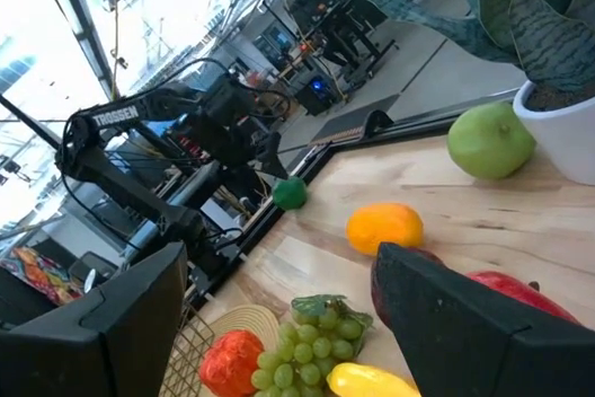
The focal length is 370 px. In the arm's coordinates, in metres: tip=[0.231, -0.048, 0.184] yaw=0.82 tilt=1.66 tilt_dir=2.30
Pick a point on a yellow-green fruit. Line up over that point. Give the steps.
Yellow-green fruit: at (491, 143)
Spot straight below the gripper: below the image
Offset right in the image ~ 0.155 m
Offset up in the image ~ 0.237 m
Image right, in the arm's axes = (cos(yaw), sin(yaw)) = (cos(0.82), sin(0.82)) = (0.682, 0.731)
Image up, in the arm's axes = (-sin(yaw), cos(yaw)) = (-0.731, 0.682)
Move = offset right * image right + offset up * image up = 0.155 * (0.682, 0.731) + 0.237 * (-0.731, 0.682) = (-0.068, 0.275) m
Goal = tip + move = (0.231, -0.048) + (-0.068, 0.275) = (0.163, 0.227) m
Distance to move = sqrt((-0.068)**2 + 0.275**2) = 0.283 m
Already lined up (within 0.02 m)? 0.283 >= 0.02, so no
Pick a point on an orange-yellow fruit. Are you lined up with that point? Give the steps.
Orange-yellow fruit: at (387, 221)
Spot straight below the gripper: below the image
Offset right in the image ~ 0.039 m
Offset up in the image ~ 0.256 m
Image right, in the arm's axes = (cos(yaw), sin(yaw)) = (cos(0.82), sin(0.82)) = (0.682, 0.731)
Image up, in the arm's axes = (-sin(yaw), cos(yaw)) = (-0.731, 0.682)
Move = offset right * image right + offset up * image up = 0.039 * (0.682, 0.731) + 0.256 * (-0.731, 0.682) = (-0.161, 0.203) m
Goal = tip + move = (0.231, -0.048) + (-0.161, 0.203) = (0.070, 0.155) m
Distance to move = sqrt((-0.161)**2 + 0.203**2) = 0.259 m
Lined up (within 0.02 m)? 0.259 >= 0.02, so no
